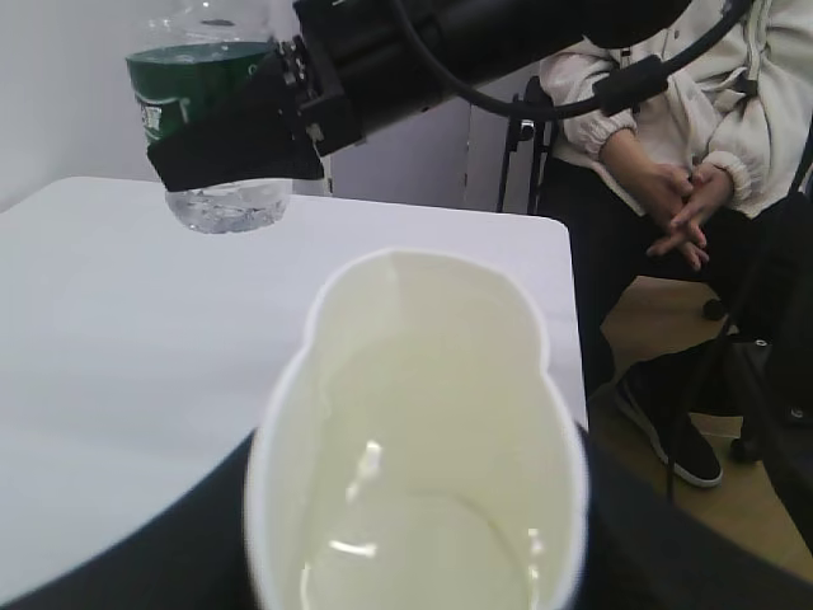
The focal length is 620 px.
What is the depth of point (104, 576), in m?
0.067
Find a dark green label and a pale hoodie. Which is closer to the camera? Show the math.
Dark green label: at (182, 83), depth ≈ 28.1 cm
Pale hoodie: at (701, 121), depth ≈ 110.1 cm
Compare the depths: 28.1 < 110.1
Closer to the camera: dark green label
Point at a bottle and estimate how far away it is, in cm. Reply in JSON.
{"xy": [198, 54], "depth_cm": 28.2}
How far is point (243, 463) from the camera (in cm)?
9.4
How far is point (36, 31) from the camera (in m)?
0.675
